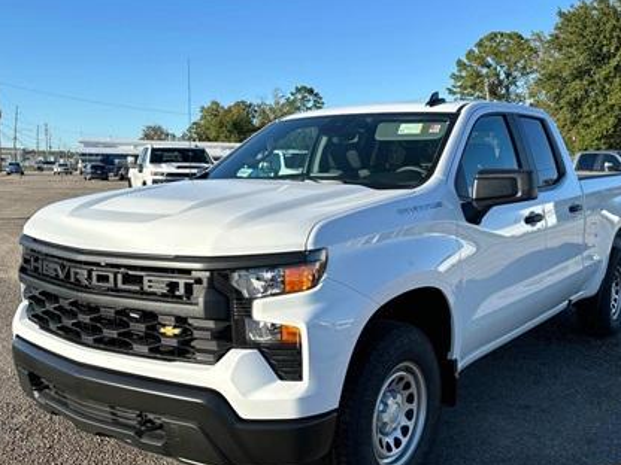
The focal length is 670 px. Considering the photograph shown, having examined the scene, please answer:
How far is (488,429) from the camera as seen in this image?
398 centimetres

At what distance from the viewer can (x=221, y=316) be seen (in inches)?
101

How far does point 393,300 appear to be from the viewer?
9.86 ft

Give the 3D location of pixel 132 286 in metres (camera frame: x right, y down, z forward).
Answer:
(-0.73, 0.22, 2.74)

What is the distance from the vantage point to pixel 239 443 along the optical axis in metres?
2.52

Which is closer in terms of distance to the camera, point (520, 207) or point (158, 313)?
point (158, 313)

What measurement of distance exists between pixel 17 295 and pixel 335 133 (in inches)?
198

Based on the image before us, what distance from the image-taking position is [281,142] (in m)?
4.48

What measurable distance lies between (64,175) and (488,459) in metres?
80.8

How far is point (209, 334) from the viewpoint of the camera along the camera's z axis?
259 cm

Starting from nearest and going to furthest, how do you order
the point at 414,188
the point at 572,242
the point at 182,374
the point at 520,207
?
the point at 182,374 → the point at 414,188 → the point at 520,207 → the point at 572,242

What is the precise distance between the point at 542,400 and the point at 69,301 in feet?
10.4

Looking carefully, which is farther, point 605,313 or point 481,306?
point 605,313

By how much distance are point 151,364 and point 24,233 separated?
1224mm

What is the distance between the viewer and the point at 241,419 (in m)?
2.51

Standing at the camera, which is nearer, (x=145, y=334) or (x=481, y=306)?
(x=145, y=334)

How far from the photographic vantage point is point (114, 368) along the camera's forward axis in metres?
2.76

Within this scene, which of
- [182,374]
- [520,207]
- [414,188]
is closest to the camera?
[182,374]

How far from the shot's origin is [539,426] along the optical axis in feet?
13.3

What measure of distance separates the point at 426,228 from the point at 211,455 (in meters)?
1.43

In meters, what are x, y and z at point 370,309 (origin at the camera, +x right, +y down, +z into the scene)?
(0.25, 0.32, 2.77)

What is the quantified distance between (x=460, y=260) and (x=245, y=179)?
142cm

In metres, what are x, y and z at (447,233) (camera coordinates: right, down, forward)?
(0.69, 0.00, 3.34)
